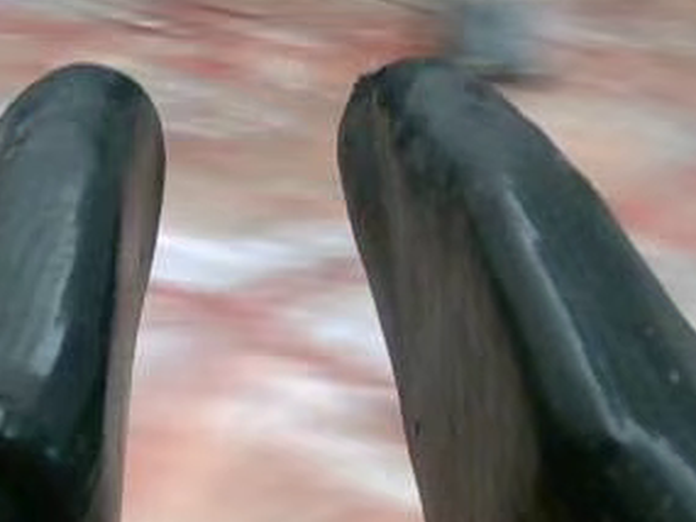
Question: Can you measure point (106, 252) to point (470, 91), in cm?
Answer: ~3.7 cm

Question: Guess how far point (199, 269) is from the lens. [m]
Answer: 0.415 m from the camera.

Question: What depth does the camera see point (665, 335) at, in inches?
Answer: It's roughly 2.6 in from the lens.

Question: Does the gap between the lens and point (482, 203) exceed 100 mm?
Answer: No.

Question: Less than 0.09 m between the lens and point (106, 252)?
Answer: Yes.

